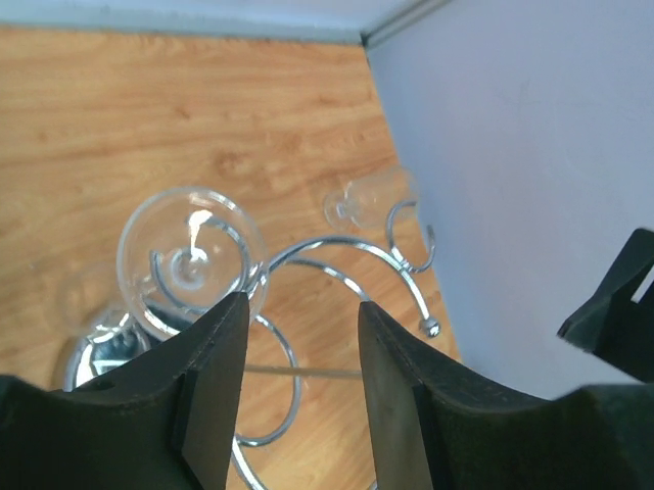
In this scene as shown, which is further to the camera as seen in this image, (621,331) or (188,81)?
(188,81)

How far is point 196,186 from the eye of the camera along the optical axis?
466mm

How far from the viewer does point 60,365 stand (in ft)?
1.13

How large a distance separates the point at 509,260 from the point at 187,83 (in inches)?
23.32

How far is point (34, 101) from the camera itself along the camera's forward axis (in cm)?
36.6

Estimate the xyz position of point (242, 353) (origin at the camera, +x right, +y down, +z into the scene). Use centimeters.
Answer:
(-2.7, 3.4, 13.7)

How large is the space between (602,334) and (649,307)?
41 mm

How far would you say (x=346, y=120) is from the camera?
2.255 ft

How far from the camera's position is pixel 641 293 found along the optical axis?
0.33 meters

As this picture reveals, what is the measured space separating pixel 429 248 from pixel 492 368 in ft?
0.88

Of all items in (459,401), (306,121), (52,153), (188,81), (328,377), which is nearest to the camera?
(459,401)

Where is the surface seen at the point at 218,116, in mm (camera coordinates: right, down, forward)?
(-127, -149, 508)

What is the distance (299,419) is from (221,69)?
1.400 ft

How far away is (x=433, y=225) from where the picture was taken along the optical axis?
847 millimetres

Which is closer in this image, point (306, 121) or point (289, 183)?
point (289, 183)

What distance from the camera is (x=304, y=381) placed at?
0.53m

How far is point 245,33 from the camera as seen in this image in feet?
1.86

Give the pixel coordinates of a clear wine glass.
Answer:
(189, 260)
